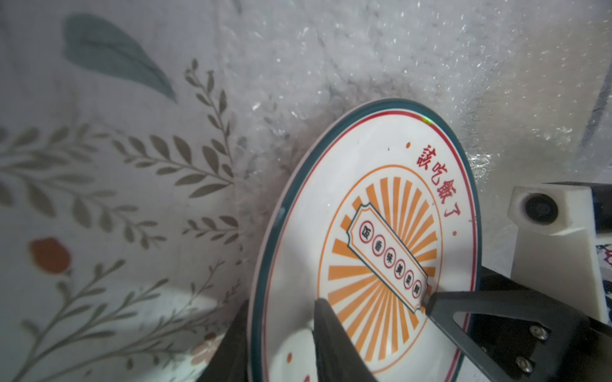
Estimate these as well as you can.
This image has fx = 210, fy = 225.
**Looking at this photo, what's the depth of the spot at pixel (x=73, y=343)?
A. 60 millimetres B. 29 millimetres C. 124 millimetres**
A

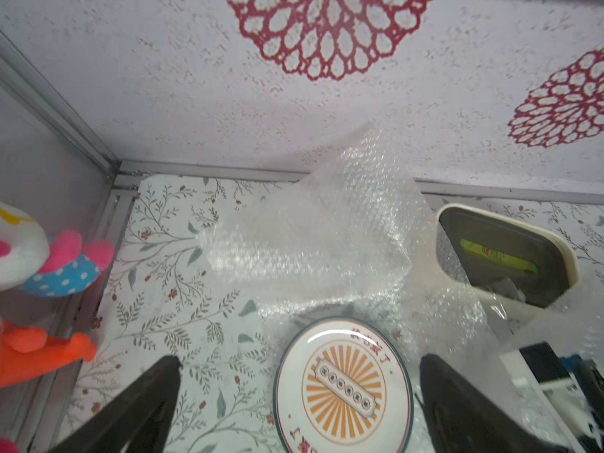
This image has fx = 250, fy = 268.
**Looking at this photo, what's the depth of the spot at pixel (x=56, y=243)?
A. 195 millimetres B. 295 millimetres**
B

